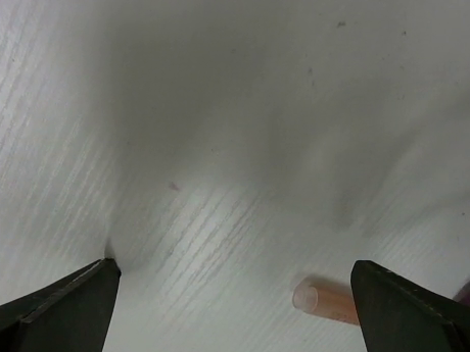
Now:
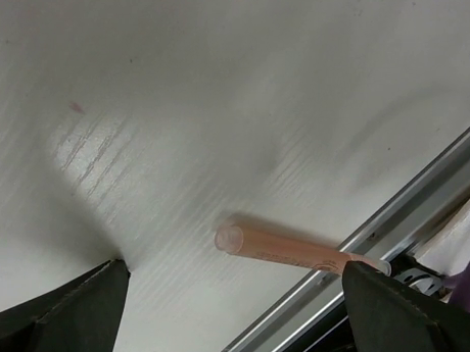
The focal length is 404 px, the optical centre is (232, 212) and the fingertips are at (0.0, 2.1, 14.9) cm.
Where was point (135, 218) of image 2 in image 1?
[220, 276]
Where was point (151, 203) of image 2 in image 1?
[234, 263]
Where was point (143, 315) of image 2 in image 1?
out of view
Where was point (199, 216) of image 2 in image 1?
[277, 277]
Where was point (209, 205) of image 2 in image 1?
[286, 266]
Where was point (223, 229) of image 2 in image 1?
[299, 289]
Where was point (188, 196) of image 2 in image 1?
[267, 256]
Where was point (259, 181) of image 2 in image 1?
[332, 242]
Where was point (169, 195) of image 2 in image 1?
[249, 255]
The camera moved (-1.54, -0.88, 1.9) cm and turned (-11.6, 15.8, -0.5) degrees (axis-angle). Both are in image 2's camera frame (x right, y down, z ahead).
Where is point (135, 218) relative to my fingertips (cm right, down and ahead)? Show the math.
Match in image 1: (220, 276)
Lens distortion: small
Corrected for the turn = (220, 276) rotated by (11.6, -15.8, 0.5) degrees = (105, 194)
Shift in x = 105 − 135 = -30 px
Pixels from centre = 105 − 232 = -127 px
Depth = (focal length × move right − pixels from centre × move ahead) ÷ shift = (404 × (-1.54) − (-127) × 1.9) ÷ (-30) = (-622.16 − (-241.3)) ÷ (-30) = -380.86 ÷ (-30) = 12.7 cm
Right of the camera = (x − centre x) × depth ÷ focal length = (135 − 232) × 12.7 ÷ 404 = -3.0 cm
Down from the camera = (y − centre y) × depth ÷ focal length = (218 − 212) × 12.7 ÷ 404 = 0.2 cm
Offset = (right, down, depth) − fingertips = (-3.0, 0.2, 12.7) − (0.0, 2.1, 14.9) = (-3.0, -1.9, -2.2) cm
Between the fingers? no
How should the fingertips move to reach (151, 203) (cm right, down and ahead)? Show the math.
Match in image 1: (234, 263)
Lens distortion: small
Corrected for the turn = (234, 263) rotated by (11.6, -15.8, 0.5) degrees = (120, 180)
Shift in x = 120 − 151 = -31 px
Pixels from centre = 120 − 232 = -112 px
Depth = (focal length × move right − pixels from centre × move ahead) ÷ shift = (404 × (-1.54) − (-112) × 1.9) ÷ (-31) = (-622.16 − (-212.8)) ÷ (-31) = -409.36 ÷ (-31) = 13.2 cm
Right of the camera = (x − centre x) × depth ÷ focal length = (151 − 232) × 13.2 ÷ 404 = -2.6 cm
Down from the camera = (y − centre y) × depth ÷ focal length = (203 − 212) × 13.2 ÷ 404 = -0.3 cm
Offset = (right, down, depth) − fingertips = (-2.6, -0.3, 13.2) − (0.0, 2.1, 14.9) = (-2.6, -2.4, -1.7) cm
Between the fingers? no
